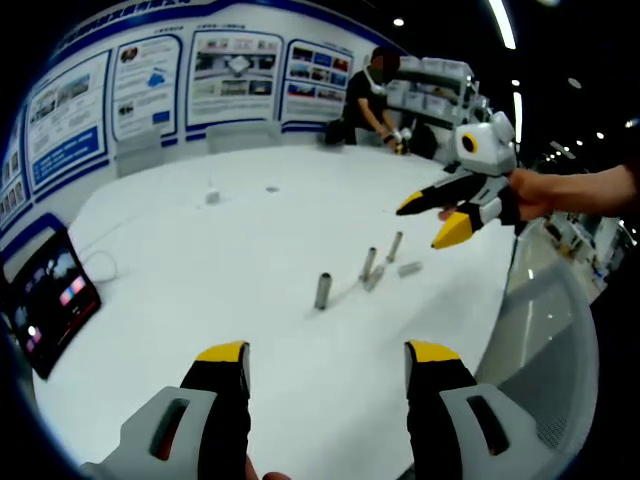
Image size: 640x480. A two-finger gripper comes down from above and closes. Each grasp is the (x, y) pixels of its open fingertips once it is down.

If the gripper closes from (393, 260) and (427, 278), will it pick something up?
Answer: No

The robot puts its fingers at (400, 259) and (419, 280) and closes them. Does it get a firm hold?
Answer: No

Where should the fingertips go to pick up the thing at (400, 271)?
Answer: [[408, 260], [423, 274]]

